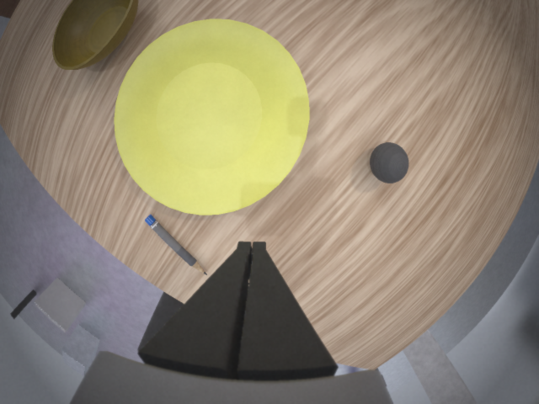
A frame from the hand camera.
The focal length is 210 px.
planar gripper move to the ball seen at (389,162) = right by 11.6cm / up by 5.7cm
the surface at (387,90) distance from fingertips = 20.4cm
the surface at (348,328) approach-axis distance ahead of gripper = 8.8cm
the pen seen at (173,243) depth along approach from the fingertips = 6.4cm
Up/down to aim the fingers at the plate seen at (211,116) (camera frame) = up
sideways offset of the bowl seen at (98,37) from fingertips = left by 17.7cm
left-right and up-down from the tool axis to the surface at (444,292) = right by 35.3cm / down by 18.2cm
